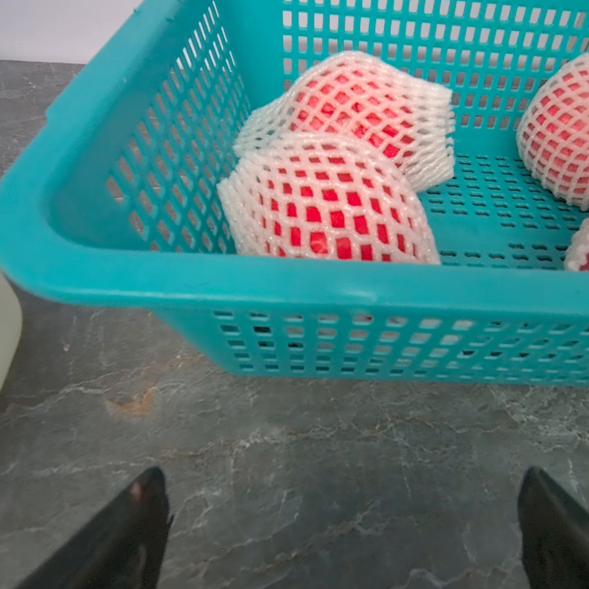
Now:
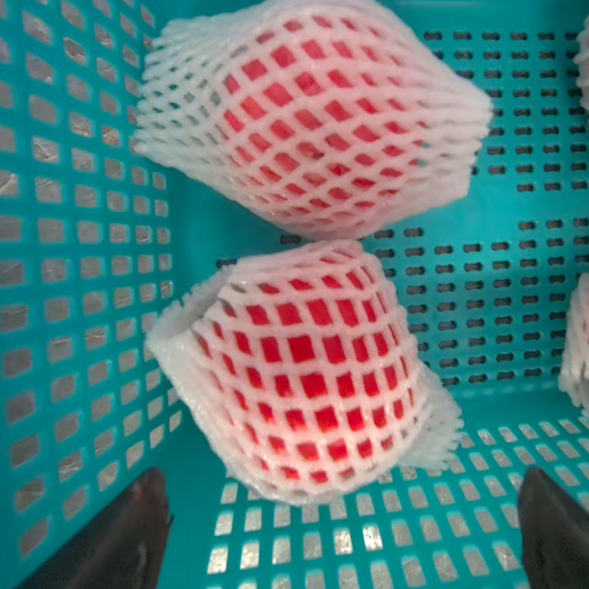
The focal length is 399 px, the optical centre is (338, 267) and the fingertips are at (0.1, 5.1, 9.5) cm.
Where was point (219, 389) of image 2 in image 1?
[259, 200]
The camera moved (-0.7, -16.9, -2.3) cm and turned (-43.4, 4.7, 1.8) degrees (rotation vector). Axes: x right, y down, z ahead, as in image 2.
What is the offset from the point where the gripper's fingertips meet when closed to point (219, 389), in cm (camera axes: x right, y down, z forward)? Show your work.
Same point in image 1: (259, 200)
Lens distortion: small
Corrected for the turn = (259, 200) rotated by (43.4, -4.7, -1.8) degrees = (149, -266)
Parallax in y = -266 − 389 = -655 px
Pixels from centre = -266 − 267 = -533 px
Depth = (focal length × move down − pixels from centre × move ahead) ÷ parallax = (399 × (-16.9) − (-533) × (-2.3)) ÷ (-655) = (-6743.1 − 1225.9) ÷ (-655) = -7969 ÷ (-655) = 12.2 cm
Right of the camera ≈ -3.7 cm
Down from the camera ≈ 3.5 cm
From the fingertips = (right, down, depth) − fingertips = (-3.7, 3.5, 12.2) − (0.1, 5.1, 9.5) = (-3.8, -1.6, 2.7) cm
Would the fingertips close on that exact spot? no
